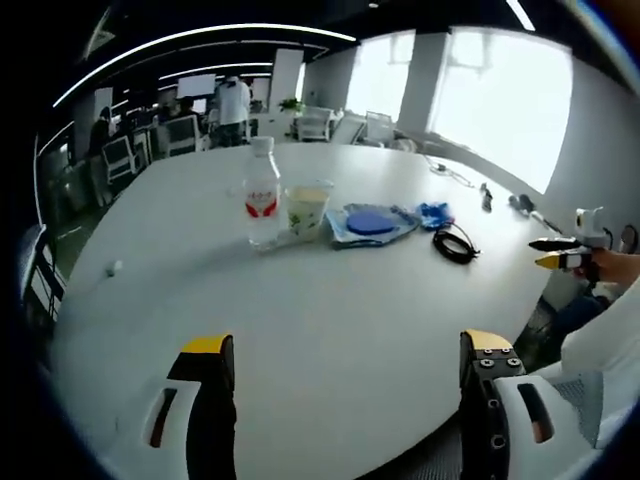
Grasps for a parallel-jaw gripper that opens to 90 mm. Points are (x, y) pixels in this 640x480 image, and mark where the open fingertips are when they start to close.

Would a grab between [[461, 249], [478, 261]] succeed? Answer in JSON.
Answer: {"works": true}

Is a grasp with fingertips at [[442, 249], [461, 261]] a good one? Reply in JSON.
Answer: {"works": false, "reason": "finger_hits_object"}

